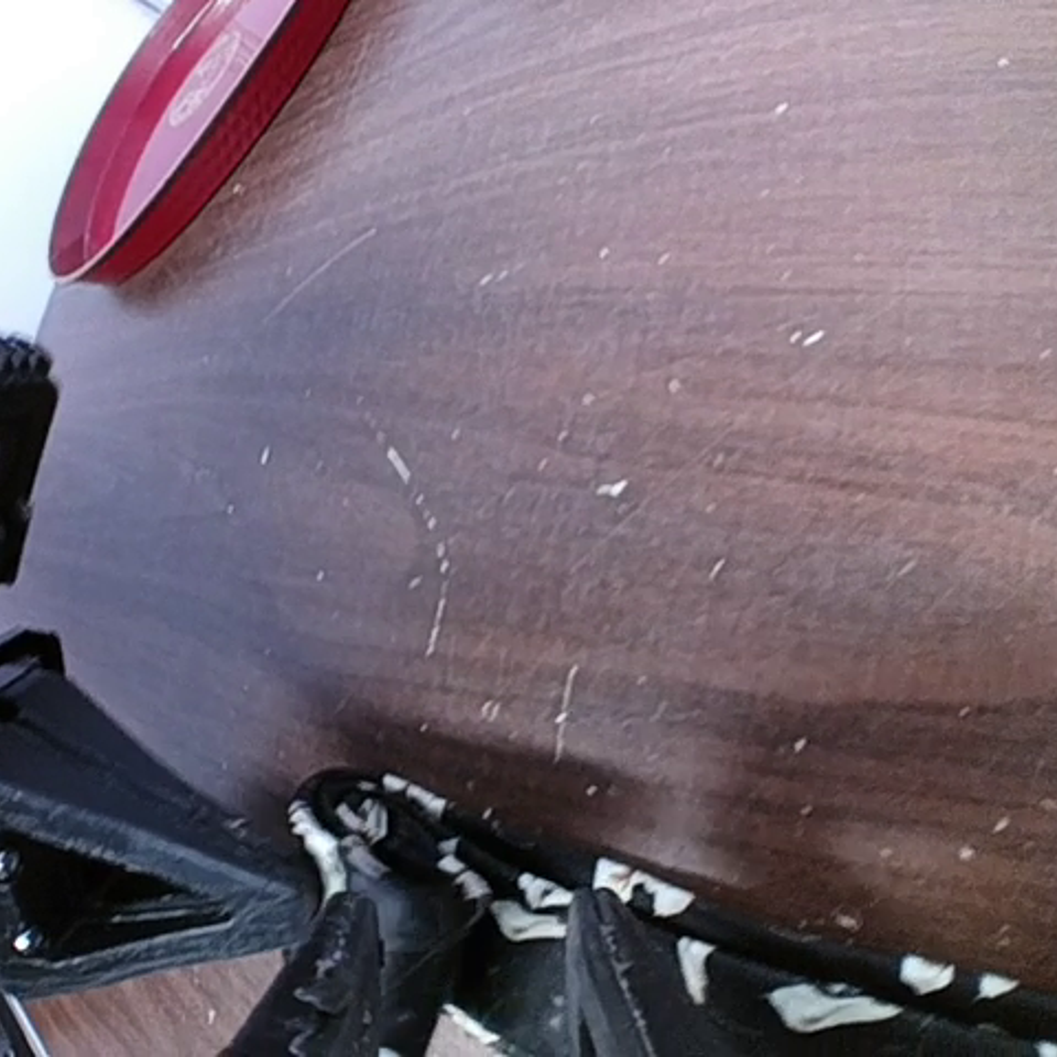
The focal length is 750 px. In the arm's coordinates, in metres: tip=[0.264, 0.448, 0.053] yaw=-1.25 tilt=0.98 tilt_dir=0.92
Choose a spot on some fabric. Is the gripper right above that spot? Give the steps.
Fabric: pixel (765, 989)
Going straight down, the gripper lands at: (617, 888)
Error right in the image ≈ 0.031 m
Error up in the image ≈ -0.015 m
Image right, in the arm's axes = (cos(yaw), sin(yaw)) = (cos(-1.25), sin(-1.25)) = (0.315, -0.949)
Image up, in the arm's axes = (-sin(yaw), cos(yaw)) = (0.949, 0.315)
Move = error right * image right + error up * image up = 0.031 * (0.315, -0.949) + (-0.015) * (0.949, 0.315) = (-0.004, -0.034) m
Goal = tip + move = (0.264, 0.448) + (-0.004, -0.034) = (0.260, 0.414) m
Distance to move = sqrt((-0.004)^2 + (-0.034)^2) = 0.034 m
Lined up (within 0.02 m)? 0.034 >= 0.02, so no
